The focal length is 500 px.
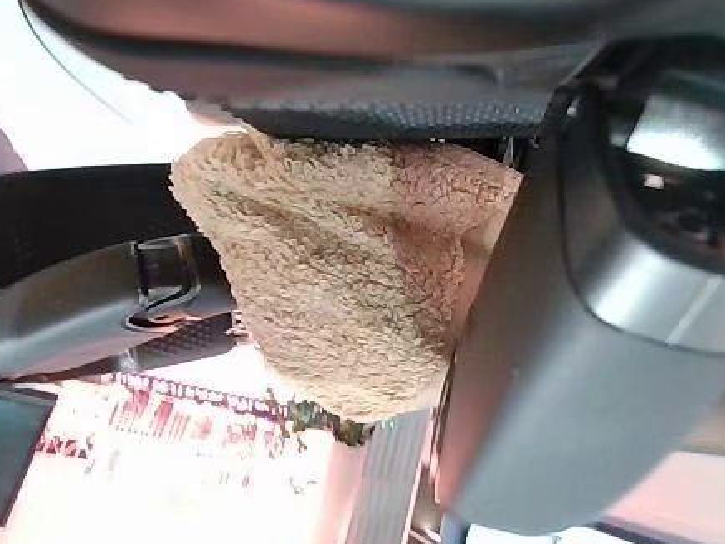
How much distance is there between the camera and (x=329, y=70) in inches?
2.35

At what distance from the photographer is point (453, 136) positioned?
9.6cm

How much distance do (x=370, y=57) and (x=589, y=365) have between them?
4.7 cm

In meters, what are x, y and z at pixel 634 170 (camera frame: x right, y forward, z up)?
(0.031, 0.054, 0.012)

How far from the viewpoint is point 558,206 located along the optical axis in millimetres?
61

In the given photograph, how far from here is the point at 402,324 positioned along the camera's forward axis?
103mm

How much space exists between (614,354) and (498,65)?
0.126ft

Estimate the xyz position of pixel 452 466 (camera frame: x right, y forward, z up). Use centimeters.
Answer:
(1.9, 10.3, -4.1)

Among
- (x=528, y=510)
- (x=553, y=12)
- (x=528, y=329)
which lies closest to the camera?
(x=553, y=12)

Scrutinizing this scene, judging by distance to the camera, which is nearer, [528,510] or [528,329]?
[528,329]

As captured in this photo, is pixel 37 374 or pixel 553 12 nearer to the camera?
pixel 553 12

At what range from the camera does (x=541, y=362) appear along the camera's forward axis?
0.223ft

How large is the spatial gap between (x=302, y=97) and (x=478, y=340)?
5.1 centimetres

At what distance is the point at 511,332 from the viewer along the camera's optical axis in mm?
75

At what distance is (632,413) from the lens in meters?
0.07

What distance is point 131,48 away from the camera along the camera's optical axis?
2.39 inches

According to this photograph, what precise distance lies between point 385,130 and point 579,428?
62 millimetres
